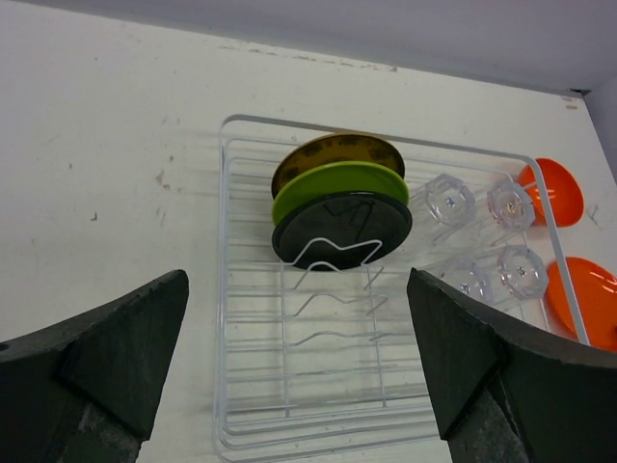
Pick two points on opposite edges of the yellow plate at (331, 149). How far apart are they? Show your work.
True size ≈ 13.0 cm
Edge pixels: (275, 169), (397, 151)
Size in the image = √((397 - 275)² + (169 - 151)²) = 123 px
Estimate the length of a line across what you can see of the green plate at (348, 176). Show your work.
True size ≈ 12.8 cm
Edge pixels: (276, 198), (401, 178)
Size in the image = √((401 - 276)² + (198 - 178)²) = 127 px
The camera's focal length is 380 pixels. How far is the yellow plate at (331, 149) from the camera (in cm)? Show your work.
Distance = focal length · true size / size in the image = 380 · 13.0 / 123 = 40.2 cm
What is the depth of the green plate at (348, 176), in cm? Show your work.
Distance = focal length · true size / size in the image = 380 · 12.8 / 127 = 38.3 cm
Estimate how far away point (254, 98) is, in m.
0.521
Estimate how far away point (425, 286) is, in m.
0.132
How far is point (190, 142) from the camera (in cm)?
47.0
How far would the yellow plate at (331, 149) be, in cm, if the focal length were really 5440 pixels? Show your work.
Distance = focal length · true size / size in the image = 5440 · 13.0 / 123 = 575.0 cm
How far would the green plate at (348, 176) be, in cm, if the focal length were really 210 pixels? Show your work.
Distance = focal length · true size / size in the image = 210 · 12.8 / 127 = 21.2 cm
